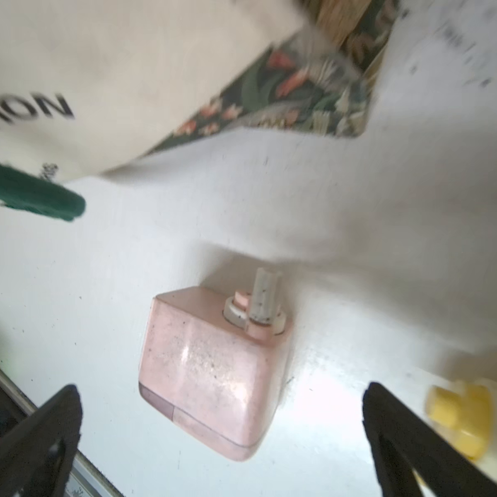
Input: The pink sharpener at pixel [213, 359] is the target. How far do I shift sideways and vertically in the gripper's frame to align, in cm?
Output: right 0.1 / down 2.1
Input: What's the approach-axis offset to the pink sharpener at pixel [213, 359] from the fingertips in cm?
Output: 3.8
